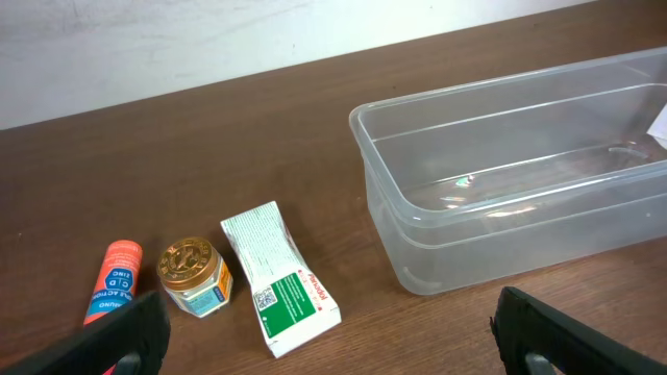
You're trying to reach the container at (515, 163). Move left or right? Right!
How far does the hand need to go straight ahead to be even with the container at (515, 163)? The container at (515, 163) is 0.253 meters ahead.
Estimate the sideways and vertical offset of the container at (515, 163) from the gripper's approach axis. Go 0.186 meters right and 0.057 meters down.
